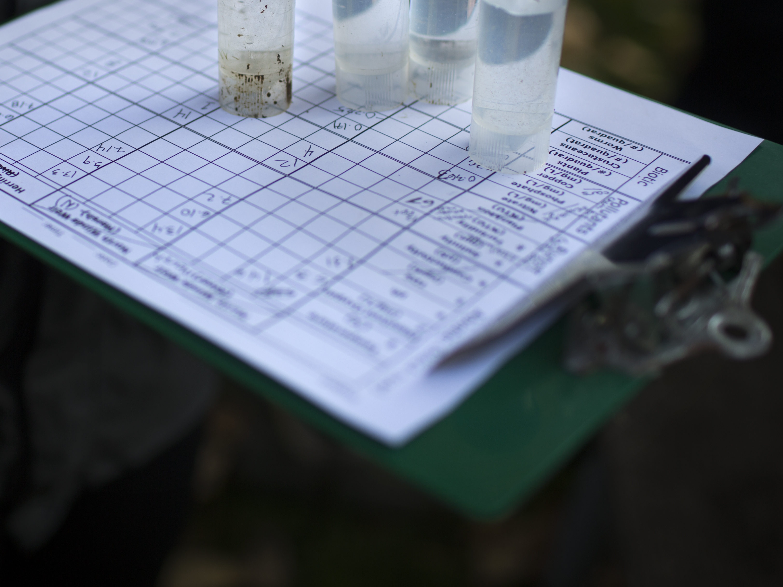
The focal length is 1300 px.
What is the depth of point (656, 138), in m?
0.462
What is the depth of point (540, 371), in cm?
37.4
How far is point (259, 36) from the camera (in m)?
0.466
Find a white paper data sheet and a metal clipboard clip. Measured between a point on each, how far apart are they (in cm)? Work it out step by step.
White paper data sheet: at (281, 191), depth ≈ 43.6 cm
Metal clipboard clip: at (659, 286), depth ≈ 37.7 cm
Difference across the image ≈ 11.2 cm
Depth difference = 43.6 − 37.7 = 5.9 cm
Total distance = √(difference across the image² + depth difference²) = √(11.2² + 5.9²) = 12.7 cm
